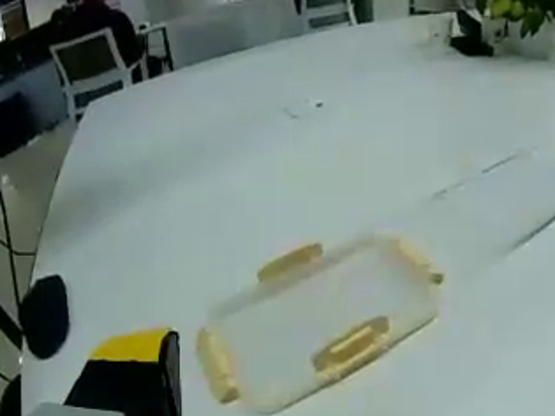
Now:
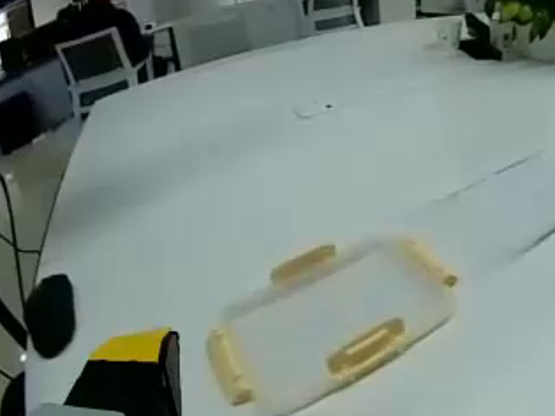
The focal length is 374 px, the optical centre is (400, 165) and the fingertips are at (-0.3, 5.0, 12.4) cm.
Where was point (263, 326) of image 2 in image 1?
[250, 325]
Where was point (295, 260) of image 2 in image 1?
[281, 258]
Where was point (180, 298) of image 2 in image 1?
[170, 298]
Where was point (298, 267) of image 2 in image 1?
[285, 265]
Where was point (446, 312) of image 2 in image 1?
[432, 310]
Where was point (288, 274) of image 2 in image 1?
[274, 272]
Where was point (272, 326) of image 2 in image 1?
[259, 325]
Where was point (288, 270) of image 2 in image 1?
[274, 269]
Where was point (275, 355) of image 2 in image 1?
[261, 354]
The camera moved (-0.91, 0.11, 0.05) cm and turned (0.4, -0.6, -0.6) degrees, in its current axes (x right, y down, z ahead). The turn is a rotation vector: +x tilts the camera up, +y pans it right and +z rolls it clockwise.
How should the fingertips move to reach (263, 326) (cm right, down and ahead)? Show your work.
Match in image 1: (250, 325)
Lens distortion: too large to triangulate
Depth ≈ 26.2 cm
Right of the camera ≈ -10.8 cm
Down from the camera ≈ 12.7 cm
Offset = (right, down, depth) − fingertips = (-10.8, 12.7, 26.2) − (-0.3, 5.0, 12.4) = (-10.5, 7.7, 13.8) cm
Would the fingertips close on that exact spot? no
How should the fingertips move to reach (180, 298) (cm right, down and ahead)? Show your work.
Match in image 1: (170, 298)
Lens distortion: too large to triangulate
Depth ≈ 27.9 cm
Right of the camera ≈ -19.8 cm
Down from the camera ≈ 12.0 cm
Offset = (right, down, depth) − fingertips = (-19.8, 12.0, 27.9) − (-0.3, 5.0, 12.4) = (-19.5, 7.0, 15.5) cm
Would the fingertips close on that exact spot? no
